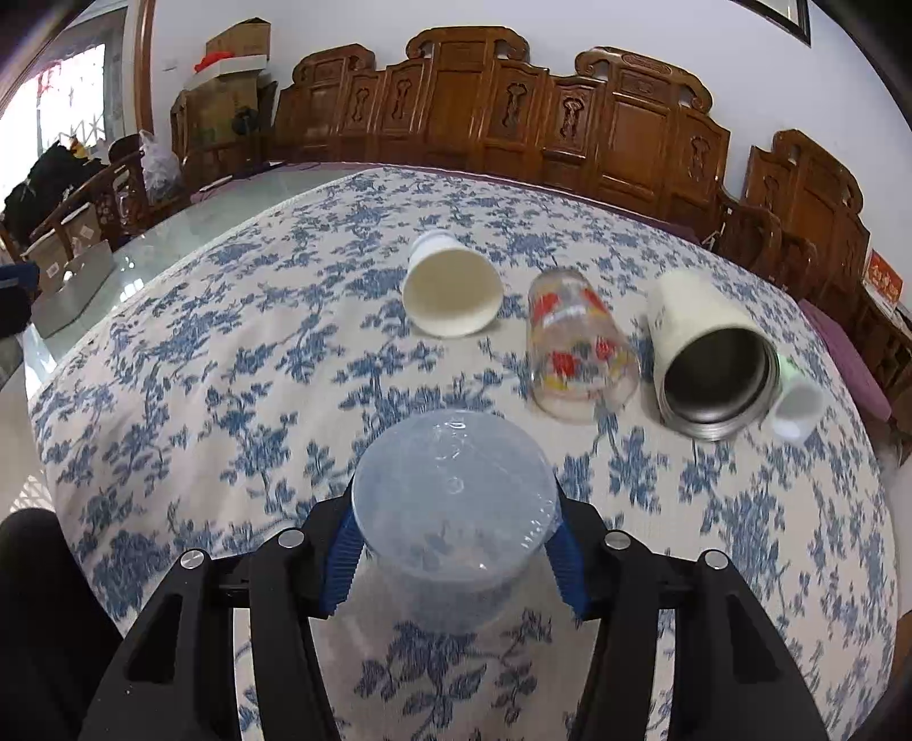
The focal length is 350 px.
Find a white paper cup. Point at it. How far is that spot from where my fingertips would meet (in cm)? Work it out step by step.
Where the fingertips would meet: at (456, 481), depth: about 12.9 cm
White paper cup: at (454, 289), depth: about 24.3 cm
Forward = object depth - fingertip depth = 24.3 - 12.9 = 11.4 cm
Right of the fingertips: about -0.1 cm
Down from the fingertips: about -10.4 cm
Straight-line distance = sqrt(forward^2 + right^2 + down^2) = sqrt(11.4^2 + (-0.1)^2 + (-10.4)^2) = 15.4 cm
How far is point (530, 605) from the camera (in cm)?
13.4
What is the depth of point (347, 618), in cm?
12.5
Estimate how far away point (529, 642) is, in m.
0.121
